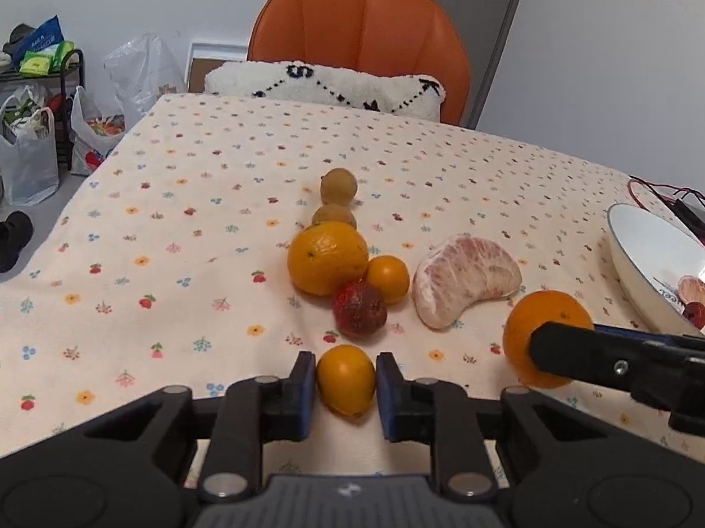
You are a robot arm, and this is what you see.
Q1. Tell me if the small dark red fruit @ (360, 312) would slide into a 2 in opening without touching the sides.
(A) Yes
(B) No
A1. (A) Yes

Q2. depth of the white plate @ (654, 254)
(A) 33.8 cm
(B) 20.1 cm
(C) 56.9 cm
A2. (A) 33.8 cm

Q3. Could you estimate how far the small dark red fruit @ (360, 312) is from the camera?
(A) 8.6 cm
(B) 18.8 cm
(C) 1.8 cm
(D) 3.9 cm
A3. (B) 18.8 cm

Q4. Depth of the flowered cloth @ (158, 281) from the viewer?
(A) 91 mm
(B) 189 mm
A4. (B) 189 mm

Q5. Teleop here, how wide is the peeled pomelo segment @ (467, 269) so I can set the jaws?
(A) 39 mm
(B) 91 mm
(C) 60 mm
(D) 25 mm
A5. (A) 39 mm

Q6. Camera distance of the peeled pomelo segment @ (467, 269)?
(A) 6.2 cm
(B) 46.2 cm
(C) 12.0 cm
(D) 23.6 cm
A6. (D) 23.6 cm

